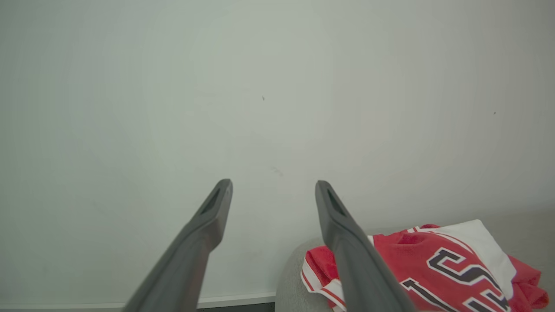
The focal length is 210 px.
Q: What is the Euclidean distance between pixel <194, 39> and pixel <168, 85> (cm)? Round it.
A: 10
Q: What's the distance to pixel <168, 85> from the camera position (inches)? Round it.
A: 17
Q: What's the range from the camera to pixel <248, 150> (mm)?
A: 477
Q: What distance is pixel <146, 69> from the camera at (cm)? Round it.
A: 42
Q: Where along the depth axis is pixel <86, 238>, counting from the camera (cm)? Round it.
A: 52
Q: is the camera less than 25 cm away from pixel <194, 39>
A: No.
